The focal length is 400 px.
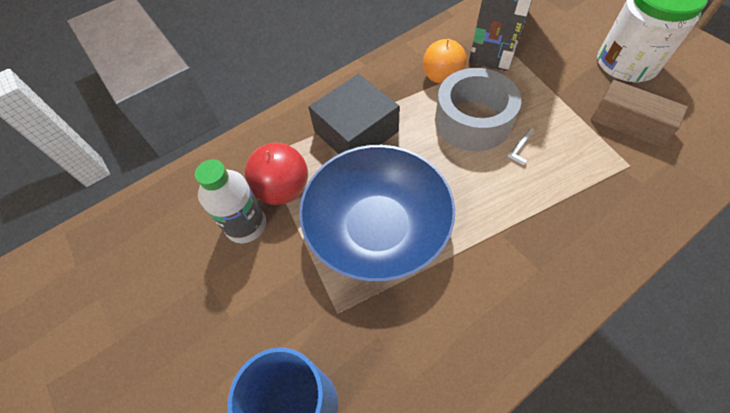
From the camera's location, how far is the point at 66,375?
1.401 feet

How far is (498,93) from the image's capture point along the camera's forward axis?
553 millimetres

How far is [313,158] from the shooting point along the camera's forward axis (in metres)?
0.552

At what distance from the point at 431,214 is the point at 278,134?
0.832 feet

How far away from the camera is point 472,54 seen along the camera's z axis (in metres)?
0.614

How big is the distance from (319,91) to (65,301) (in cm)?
43.1

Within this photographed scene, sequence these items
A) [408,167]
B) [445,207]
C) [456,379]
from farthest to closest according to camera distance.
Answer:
[408,167] > [445,207] > [456,379]

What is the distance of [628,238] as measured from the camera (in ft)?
1.549

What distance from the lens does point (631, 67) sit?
1.865 ft

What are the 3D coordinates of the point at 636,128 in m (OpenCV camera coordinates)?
(0.359, -0.104, 0.530)

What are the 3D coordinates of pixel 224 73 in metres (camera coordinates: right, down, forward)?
(-0.638, -0.608, 1.819)

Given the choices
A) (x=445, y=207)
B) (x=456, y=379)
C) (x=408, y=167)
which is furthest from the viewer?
(x=408, y=167)

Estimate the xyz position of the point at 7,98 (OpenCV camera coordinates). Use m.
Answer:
(-1.052, -0.318, 1.174)

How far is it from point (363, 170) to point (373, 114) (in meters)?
0.074

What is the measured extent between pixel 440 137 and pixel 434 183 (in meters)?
0.103

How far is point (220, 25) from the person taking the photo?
6.538 feet

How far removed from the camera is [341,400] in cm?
40.2

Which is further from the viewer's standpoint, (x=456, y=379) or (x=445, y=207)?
(x=445, y=207)

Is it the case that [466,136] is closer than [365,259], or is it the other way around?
[365,259]

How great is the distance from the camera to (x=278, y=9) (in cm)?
203.3

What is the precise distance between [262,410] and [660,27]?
64.9cm

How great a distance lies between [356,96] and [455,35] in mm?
248
